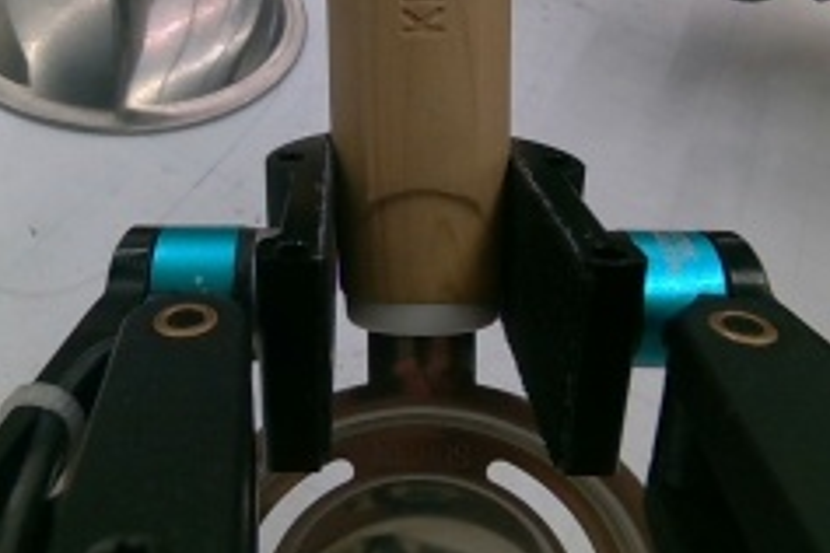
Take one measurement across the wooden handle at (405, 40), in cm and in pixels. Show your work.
Real size ~ 2.0 cm
Endpoints: (330, 40), (506, 40)
Size in the image = 506 - 330 = 176 px
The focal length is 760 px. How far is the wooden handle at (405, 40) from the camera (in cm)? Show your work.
Distance = focal length * real size / size in the image = 760 * 2.0 / 176 = 8.6 cm
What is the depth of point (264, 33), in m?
0.32
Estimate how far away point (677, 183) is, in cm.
30.4
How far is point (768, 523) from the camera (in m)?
0.05
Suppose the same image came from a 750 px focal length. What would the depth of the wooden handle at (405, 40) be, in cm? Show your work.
Distance = focal length * real size / size in the image = 750 * 2.0 / 176 = 8.5 cm
